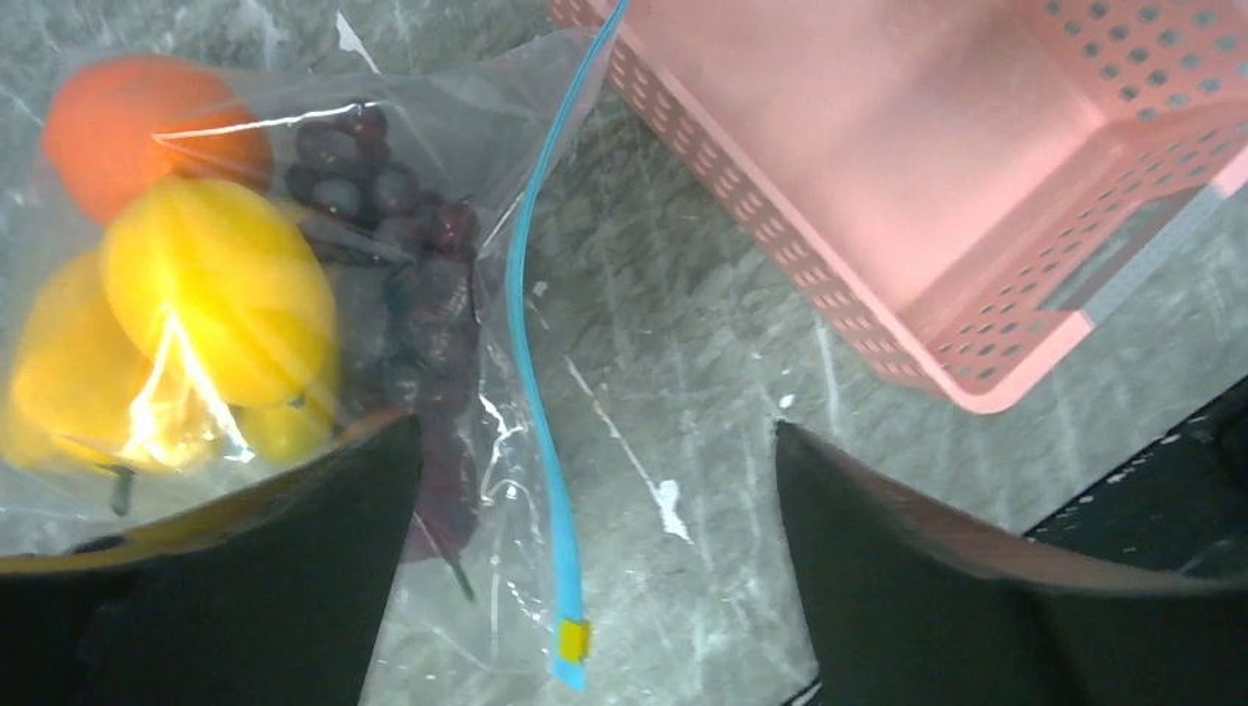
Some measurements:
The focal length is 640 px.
- Determine the physical width of the yellow fruit near <214, 275>.
- approx. 6 cm
- From where this photo was taken, how far away is the yellow fruit near <214, 275>?
- approx. 21 cm
- What's the depth to the blue-teal zipper?
- approx. 23 cm
